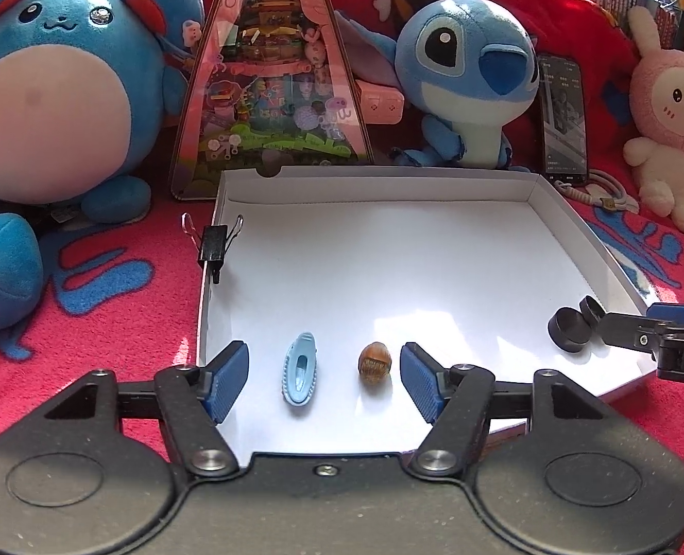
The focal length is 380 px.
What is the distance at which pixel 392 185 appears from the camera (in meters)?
0.32

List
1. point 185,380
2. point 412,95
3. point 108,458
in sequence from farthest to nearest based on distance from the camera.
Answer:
point 412,95 → point 185,380 → point 108,458

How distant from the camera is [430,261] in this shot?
0.28m

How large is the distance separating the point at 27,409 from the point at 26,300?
0.07 m

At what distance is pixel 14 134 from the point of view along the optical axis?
0.17 metres

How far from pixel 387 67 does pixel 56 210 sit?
0.32 m

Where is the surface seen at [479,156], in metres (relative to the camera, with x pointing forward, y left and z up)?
(0.326, -0.128, 0.110)

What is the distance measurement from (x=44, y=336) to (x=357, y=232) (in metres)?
0.23

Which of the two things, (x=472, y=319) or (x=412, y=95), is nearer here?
(x=472, y=319)

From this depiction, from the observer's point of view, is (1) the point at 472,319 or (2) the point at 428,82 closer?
(1) the point at 472,319

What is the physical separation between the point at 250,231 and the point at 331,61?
140mm

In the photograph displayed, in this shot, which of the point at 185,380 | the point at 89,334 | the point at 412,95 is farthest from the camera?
the point at 412,95

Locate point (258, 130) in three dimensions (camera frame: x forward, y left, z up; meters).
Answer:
(0.288, 0.066, 0.117)

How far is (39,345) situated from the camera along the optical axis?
0.18m

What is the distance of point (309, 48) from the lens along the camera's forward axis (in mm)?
249

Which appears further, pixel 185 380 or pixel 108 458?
pixel 185 380

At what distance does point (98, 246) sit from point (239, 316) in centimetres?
13.8

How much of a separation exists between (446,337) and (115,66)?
287 millimetres

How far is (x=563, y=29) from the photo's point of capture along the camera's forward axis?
13.24 inches

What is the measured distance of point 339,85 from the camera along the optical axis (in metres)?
0.26

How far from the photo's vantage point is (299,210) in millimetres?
303

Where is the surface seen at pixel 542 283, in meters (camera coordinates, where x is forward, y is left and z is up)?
(0.274, -0.158, -0.006)

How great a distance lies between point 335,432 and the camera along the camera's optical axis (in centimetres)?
18.0
